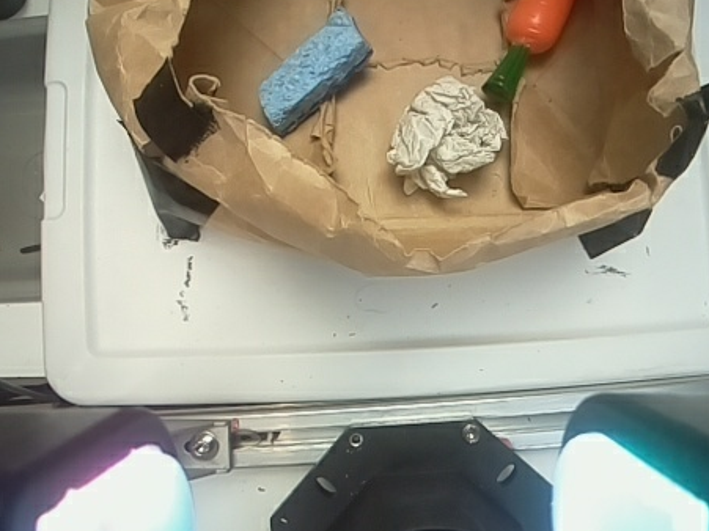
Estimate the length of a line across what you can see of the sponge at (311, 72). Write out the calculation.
Real size ≈ 3.0 cm
Opposite edges: (292, 53), (334, 94)
Size in the image = √((334 − 292)² + (94 − 53)²) = 59 px
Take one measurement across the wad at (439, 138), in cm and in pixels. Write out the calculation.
Real size ≈ 4.7 cm
Opposite edges: (405, 111), (476, 169)
Size in the image = √((476 − 405)² + (169 − 111)²) = 92 px
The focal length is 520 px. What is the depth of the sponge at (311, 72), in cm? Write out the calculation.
Distance from the camera = focal length × real size ÷ size in the image = 520 × 3.0 ÷ 59 = 26.4 cm
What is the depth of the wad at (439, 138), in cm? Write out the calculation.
Distance from the camera = focal length × real size ÷ size in the image = 520 × 4.7 ÷ 92 = 26.6 cm
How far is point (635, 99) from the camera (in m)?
0.23
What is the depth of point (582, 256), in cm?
28.3
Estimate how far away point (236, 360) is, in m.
0.28
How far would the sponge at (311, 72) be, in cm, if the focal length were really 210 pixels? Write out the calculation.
Distance from the camera = focal length × real size ÷ size in the image = 210 × 3.0 ÷ 59 = 10.7 cm
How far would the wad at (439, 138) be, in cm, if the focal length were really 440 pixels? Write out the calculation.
Distance from the camera = focal length × real size ÷ size in the image = 440 × 4.7 ÷ 92 = 22.5 cm
